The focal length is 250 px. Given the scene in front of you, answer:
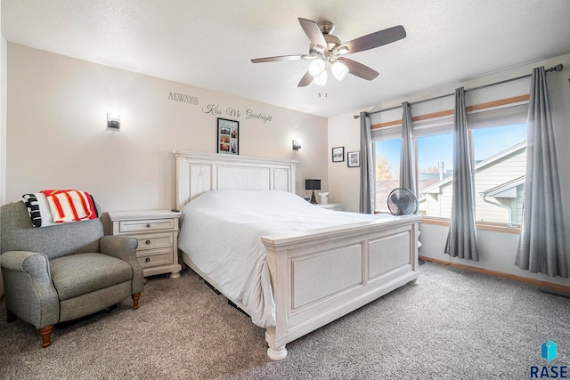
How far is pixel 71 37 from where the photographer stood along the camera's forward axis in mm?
2332

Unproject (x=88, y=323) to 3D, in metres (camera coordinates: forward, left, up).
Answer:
(1.91, 1.51, -1.03)

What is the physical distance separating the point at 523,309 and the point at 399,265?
1028 millimetres

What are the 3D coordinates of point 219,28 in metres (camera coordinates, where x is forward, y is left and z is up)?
(2.21, 0.58, 1.43)

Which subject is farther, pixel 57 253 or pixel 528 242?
pixel 528 242

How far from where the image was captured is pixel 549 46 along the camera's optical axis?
2.47m

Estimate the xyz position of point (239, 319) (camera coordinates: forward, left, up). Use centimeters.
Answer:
(198, 37, -104)

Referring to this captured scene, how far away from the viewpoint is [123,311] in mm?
2088

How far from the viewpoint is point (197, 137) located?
3512mm

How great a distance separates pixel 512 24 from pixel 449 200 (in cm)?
215

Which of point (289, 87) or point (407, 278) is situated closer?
point (407, 278)

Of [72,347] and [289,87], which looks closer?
[72,347]

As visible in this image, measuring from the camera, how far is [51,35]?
2.29 m

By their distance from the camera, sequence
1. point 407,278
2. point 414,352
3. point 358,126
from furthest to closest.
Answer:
point 358,126 → point 407,278 → point 414,352

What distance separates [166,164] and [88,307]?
1.90 metres

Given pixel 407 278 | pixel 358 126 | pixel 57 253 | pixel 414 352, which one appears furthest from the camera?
pixel 358 126

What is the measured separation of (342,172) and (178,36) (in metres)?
3.45

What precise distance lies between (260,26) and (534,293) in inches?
145

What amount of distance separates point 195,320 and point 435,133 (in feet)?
12.5

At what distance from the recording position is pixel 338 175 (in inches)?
193

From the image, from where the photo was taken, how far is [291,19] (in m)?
2.05

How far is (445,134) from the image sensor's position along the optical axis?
3.57m

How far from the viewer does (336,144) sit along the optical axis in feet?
16.2
